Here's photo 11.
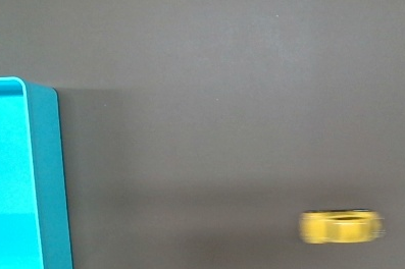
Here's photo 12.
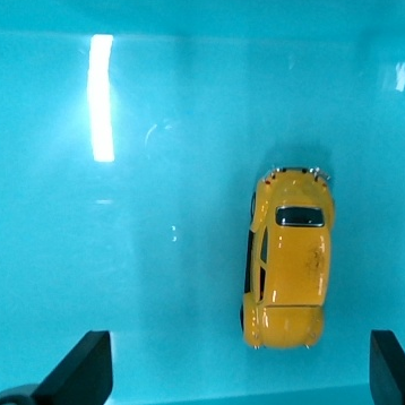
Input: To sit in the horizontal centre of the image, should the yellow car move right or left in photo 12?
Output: Left.
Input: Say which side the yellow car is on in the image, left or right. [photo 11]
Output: Right.
